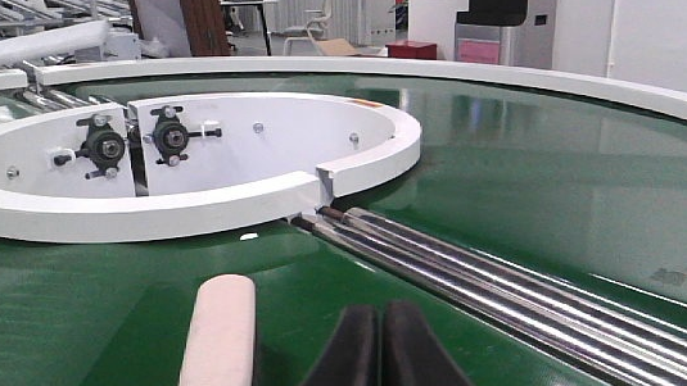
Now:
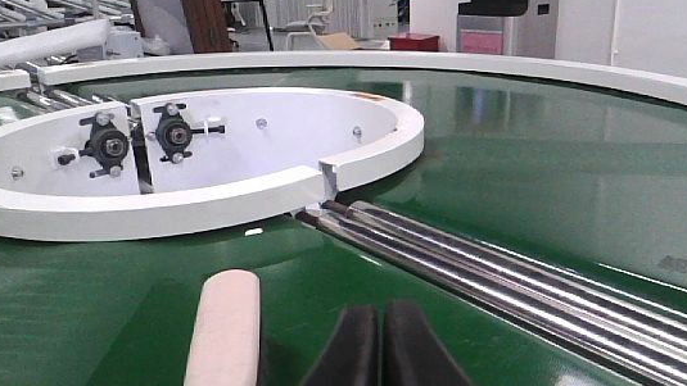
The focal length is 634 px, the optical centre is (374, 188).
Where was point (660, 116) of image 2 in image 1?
[655, 128]
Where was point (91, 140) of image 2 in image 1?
[88, 141]
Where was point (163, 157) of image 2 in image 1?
[159, 159]
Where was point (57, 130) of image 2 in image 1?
[53, 130]
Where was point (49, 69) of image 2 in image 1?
[46, 69]
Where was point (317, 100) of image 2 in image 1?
[315, 106]
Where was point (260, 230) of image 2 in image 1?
[255, 235]
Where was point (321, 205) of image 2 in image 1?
[317, 211]
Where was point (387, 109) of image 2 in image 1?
[384, 116]
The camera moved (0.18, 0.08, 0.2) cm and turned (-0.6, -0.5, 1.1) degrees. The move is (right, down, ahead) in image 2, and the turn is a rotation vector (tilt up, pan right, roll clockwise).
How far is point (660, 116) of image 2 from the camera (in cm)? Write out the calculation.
Same point in image 1: (655, 128)
Lens distortion: small
With the camera's turn undone = (655, 128) rotated by (0.6, 0.5, -1.1) degrees = (661, 116)
Shift in x = 661 − 660 = 1 px, too small to triangulate
Estimated depth ≈ 100.9 cm
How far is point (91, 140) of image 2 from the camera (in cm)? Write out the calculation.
Same point in image 1: (88, 141)
Lens distortion: small
With the camera's turn undone = (88, 141) rotated by (0.6, 0.5, -1.1) degrees = (94, 140)
Shift in x = 94 − 91 = 3 px, too small to triangulate
Estimated depth ≈ 100.8 cm
